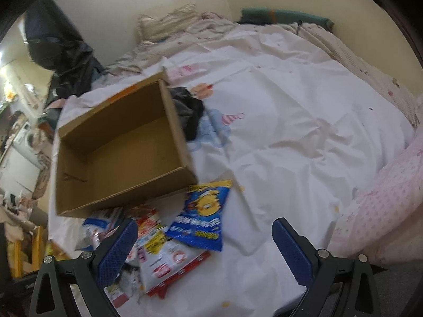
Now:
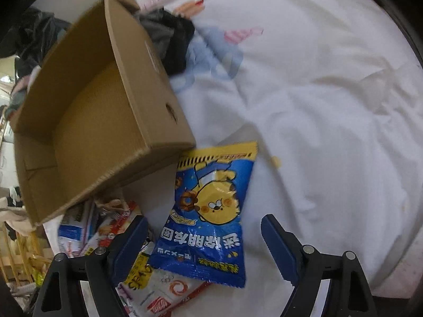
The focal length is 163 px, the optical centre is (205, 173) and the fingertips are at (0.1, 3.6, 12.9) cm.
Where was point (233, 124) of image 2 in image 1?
[220, 170]
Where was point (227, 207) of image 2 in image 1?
[213, 206]
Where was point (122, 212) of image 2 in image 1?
[147, 213]
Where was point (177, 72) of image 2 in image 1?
[191, 138]
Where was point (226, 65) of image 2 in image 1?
[220, 138]
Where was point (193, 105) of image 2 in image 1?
[199, 160]
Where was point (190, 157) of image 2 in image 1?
[194, 187]
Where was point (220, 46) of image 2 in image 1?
[218, 125]
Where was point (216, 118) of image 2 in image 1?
[211, 168]
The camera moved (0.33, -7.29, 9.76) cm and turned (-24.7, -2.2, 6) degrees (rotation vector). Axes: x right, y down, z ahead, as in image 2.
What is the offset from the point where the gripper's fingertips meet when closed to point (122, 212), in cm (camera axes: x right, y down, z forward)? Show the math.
In image 1: (147, 213)
Lens distortion: large, but it mostly cancels out here
Corrected for the turn = (147, 213) rotated by (24.7, 2.2, -6) degrees = (156, 147)
Shift in y = 147 - 212 = -65 px
Pixels from centre = 147 - 173 = -26 px
Depth = (focal length · move down - pixels from centre · move ahead) / shift = (163 · (-7.29) - (-26) · 9.76) / (-65) = (-1188.27 - (-253.76)) / (-65) = -934.51 / (-65) = 14.4 cm
Right of the camera ≈ -8.2 cm
Down from the camera ≈ 3.9 cm
From the fingertips = (right, down, depth) - fingertips = (-8.2, 3.9, 14.4) - (0.1, 3.6, 12.9) = (-8.3, 0.3, 1.5) cm
Is that point where the fingertips would close? no
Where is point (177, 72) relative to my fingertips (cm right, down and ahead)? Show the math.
In image 1: (191, 138)
Lens distortion: too large to triangulate
Estimated depth ≈ 16.3 cm
Right of the camera ≈ -3.2 cm
Down from the camera ≈ -11.9 cm
From the fingertips = (right, down, depth) - fingertips = (-3.2, -11.9, 16.3) - (0.1, 3.6, 12.9) = (-3.3, -15.5, 3.4) cm
Is that point where the fingertips would close? no
